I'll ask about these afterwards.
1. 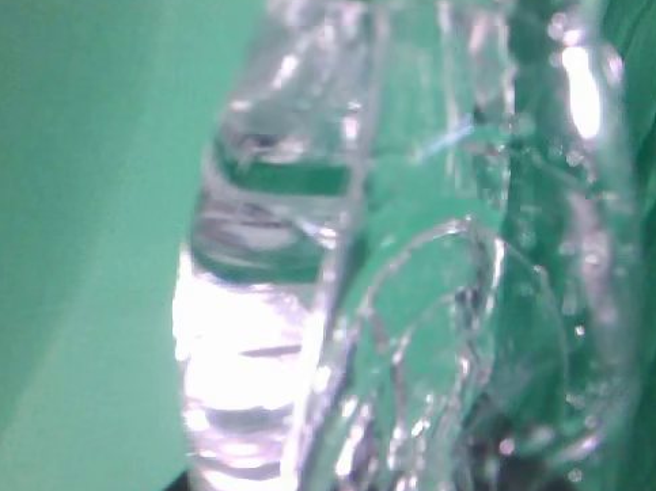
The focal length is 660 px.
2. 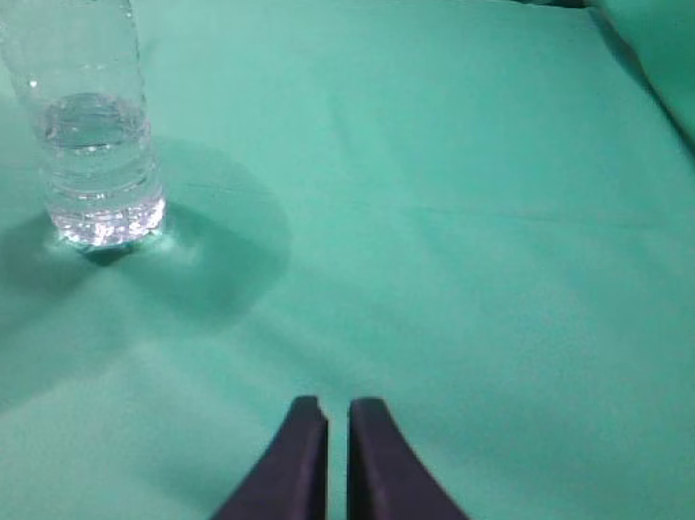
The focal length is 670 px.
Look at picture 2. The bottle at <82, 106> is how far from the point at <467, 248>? 20 cm
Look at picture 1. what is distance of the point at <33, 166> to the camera 17 cm
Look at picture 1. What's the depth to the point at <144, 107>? 20 cm
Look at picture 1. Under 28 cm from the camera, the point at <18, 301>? yes
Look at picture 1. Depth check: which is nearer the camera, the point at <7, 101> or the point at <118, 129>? the point at <7, 101>
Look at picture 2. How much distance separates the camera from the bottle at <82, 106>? 29 cm
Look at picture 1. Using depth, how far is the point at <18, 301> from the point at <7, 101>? 5 cm
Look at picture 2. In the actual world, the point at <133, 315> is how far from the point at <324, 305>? 9 cm
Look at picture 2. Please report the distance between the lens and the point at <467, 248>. 35 cm
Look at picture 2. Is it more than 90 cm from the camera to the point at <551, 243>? no
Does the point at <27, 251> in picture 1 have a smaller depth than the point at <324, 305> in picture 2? yes
